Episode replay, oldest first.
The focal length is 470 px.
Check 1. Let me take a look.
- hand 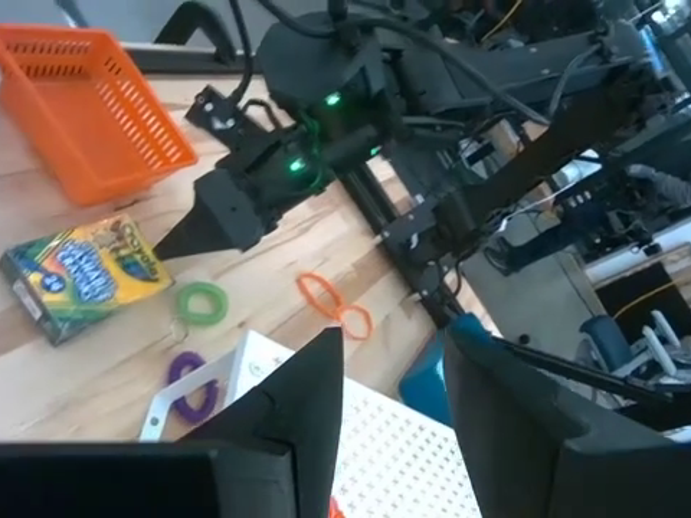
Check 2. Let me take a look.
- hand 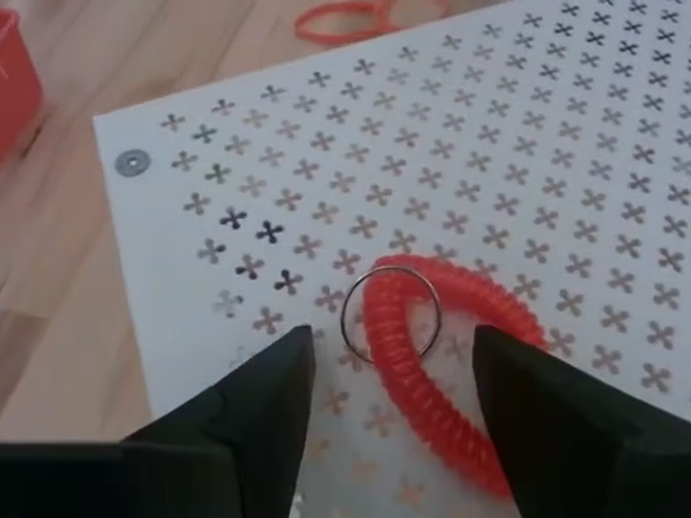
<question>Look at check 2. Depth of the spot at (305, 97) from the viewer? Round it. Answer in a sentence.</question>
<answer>Looking through the camera, the spot at (305, 97) is about 0.15 metres away.</answer>
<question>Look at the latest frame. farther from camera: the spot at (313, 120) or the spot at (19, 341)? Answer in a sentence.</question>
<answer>Between the spot at (313, 120) and the spot at (19, 341), the one lying at greater depth is the spot at (19, 341).</answer>
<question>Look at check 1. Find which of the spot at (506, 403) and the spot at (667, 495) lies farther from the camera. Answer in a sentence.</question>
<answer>Comparing the spot at (667, 495) and the spot at (506, 403), the more distant object is the spot at (506, 403).</answer>
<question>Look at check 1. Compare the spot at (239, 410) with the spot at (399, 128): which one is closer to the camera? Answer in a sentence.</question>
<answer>Comparing how far the spot at (239, 410) and the spot at (399, 128) are from the camera, the nearer is the spot at (239, 410).</answer>
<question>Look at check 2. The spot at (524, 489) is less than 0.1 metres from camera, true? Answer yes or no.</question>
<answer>Yes.</answer>
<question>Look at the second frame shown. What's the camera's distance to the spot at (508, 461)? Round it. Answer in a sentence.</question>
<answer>The spot at (508, 461) has a depth from the camera of 0.09 metres.</answer>
